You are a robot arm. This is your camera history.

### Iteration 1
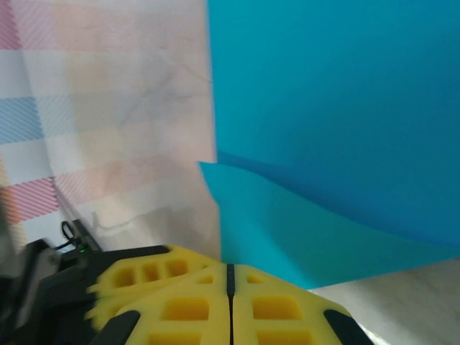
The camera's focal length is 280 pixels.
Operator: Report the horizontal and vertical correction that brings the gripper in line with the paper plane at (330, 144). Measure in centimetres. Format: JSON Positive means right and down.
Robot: {"right_cm": 3.0, "down_cm": -4.3}

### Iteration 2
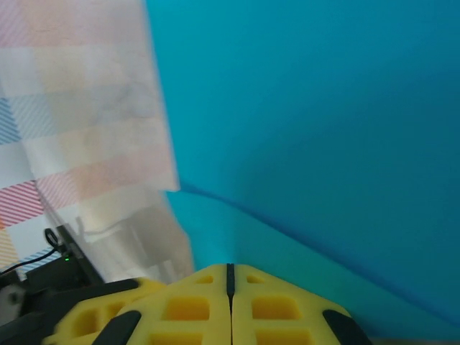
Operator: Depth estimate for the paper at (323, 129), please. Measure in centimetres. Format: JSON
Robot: {"value_cm": 6.1}

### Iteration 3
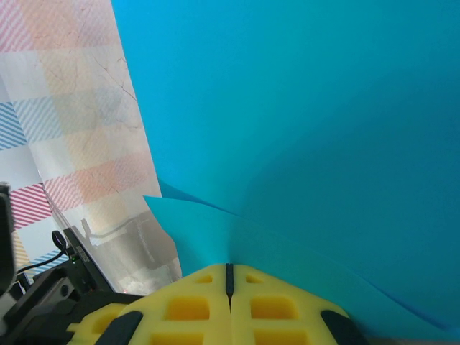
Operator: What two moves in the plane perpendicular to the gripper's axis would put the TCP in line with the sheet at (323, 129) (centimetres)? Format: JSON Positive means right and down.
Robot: {"right_cm": 1.6, "down_cm": -5.7}

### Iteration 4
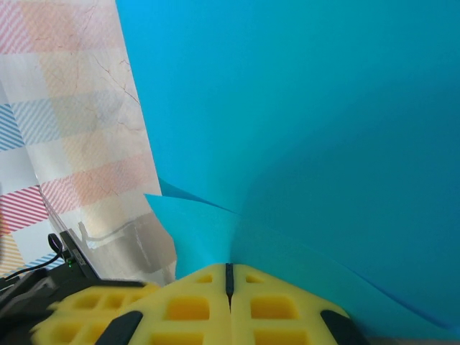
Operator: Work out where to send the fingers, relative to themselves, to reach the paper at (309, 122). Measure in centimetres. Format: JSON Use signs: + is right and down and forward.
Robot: {"right_cm": 1.5, "down_cm": -5.7, "forward_cm": -1.4}
